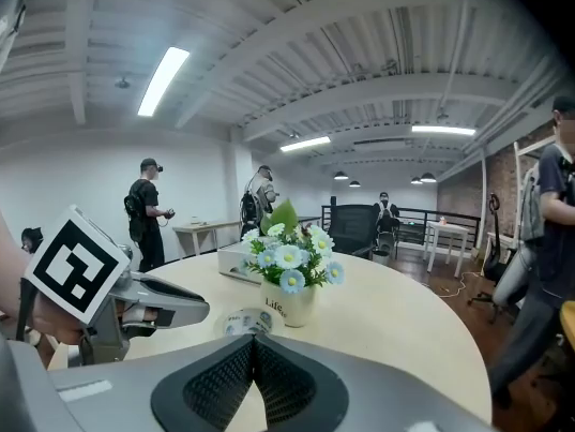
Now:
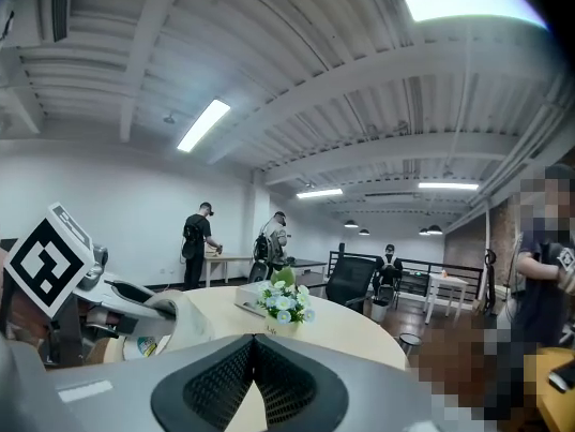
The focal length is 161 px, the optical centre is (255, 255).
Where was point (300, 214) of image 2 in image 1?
[286, 170]
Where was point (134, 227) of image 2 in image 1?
[108, 212]
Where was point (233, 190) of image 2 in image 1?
[209, 152]
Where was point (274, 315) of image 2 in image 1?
[275, 280]
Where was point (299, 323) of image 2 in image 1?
[316, 287]
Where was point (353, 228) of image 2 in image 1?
[343, 180]
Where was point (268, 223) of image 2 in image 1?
[252, 179]
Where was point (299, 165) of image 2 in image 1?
[279, 115]
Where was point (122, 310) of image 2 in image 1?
moved
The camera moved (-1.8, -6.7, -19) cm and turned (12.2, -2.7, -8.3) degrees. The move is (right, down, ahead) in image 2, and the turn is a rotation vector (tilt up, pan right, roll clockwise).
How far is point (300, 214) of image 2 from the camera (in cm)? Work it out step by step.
Match in image 1: (286, 170)
Lens distortion: too large to triangulate
Estimated depth ≈ 541.7 cm
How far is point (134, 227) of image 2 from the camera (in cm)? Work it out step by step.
Match in image 1: (108, 212)
Lens distortion: too large to triangulate
Estimated depth ≈ 252.3 cm
